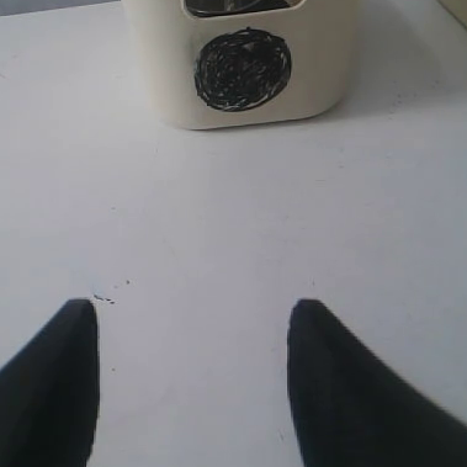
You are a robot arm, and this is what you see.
sideways alignment to the circle bin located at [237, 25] (cm; count right as positive) = +3
forward end effector travel left to the circle bin (cm) = 27
Camera frame vertical offset sign from the gripper's centerline for the circle bin = up
